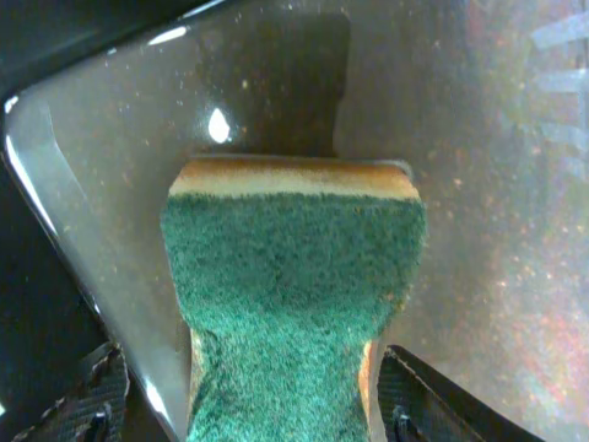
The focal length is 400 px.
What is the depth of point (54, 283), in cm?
11.6
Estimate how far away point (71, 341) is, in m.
0.12
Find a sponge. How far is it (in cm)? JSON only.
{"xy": [293, 232], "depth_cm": 8.2}
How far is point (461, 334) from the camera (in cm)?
12.3
